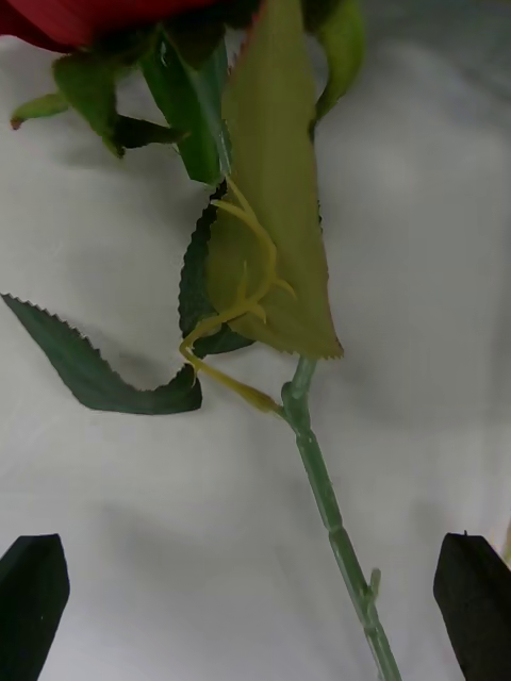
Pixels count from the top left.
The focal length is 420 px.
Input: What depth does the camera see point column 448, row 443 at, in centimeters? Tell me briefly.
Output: Looks like 13.2cm.
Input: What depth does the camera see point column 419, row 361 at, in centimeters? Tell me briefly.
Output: Looks like 12.3cm.
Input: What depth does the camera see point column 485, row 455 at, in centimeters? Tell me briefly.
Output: Looks like 13.3cm.
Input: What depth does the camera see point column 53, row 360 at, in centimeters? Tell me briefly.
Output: Looks like 12.2cm.
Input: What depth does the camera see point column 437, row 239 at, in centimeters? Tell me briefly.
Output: Looks like 11.2cm.
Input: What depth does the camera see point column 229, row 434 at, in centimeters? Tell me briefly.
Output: Looks like 13.1cm.
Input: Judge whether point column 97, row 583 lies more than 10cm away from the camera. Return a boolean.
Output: True
